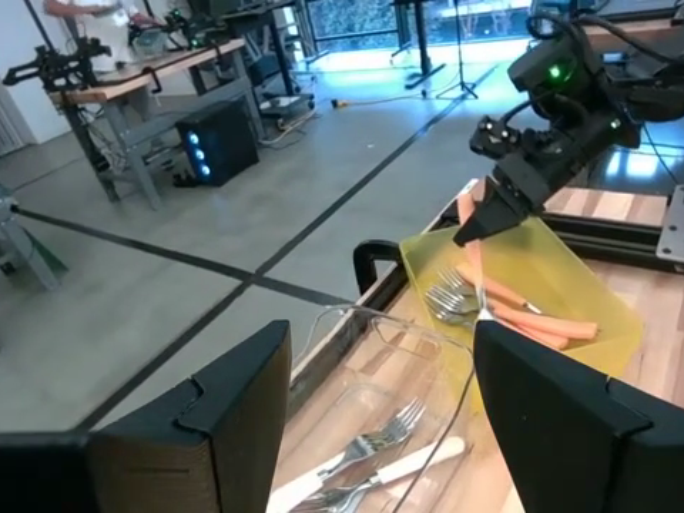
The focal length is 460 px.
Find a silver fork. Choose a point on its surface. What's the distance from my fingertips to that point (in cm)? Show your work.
Where the fingertips would meet: pixel (382, 341), depth ~ 11.0 cm
Silver fork: pixel (384, 439), depth ~ 45.4 cm
Ahead = object depth - fingertip depth = 45.4 - 11.0 = 34.4 cm
Right of the fingertips ~ 3.4 cm
Down from the fingertips ~ 15.7 cm
Straight-line distance = sqrt(ahead**2 + right**2 + down**2) = sqrt(34.4**2 + 3.4**2 + 15.7**2) = 38.0 cm
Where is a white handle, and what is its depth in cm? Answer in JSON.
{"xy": [451, 449], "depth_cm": 42.9}
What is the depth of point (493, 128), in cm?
48.8
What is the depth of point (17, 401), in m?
1.929
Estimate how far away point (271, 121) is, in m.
4.237
